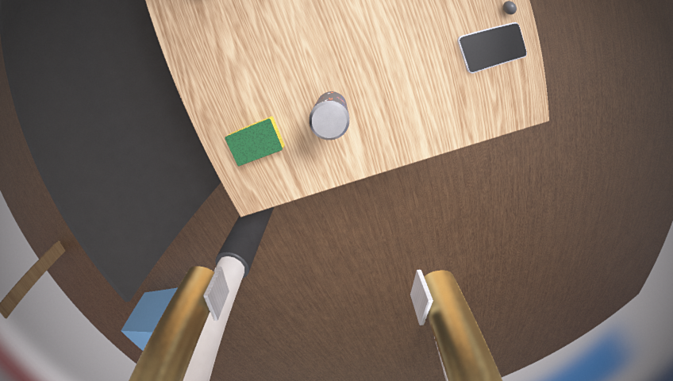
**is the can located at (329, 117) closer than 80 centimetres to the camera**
yep

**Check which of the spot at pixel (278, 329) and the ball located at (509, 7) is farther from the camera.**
That would be the spot at pixel (278, 329).

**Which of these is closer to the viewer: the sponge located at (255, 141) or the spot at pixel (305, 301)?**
The sponge located at (255, 141) is in front.

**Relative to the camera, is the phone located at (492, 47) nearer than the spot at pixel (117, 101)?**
yep

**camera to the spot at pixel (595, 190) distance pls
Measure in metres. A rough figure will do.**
Roughly 1.43 metres.

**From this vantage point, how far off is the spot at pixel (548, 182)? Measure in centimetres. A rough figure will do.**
About 141 centimetres.

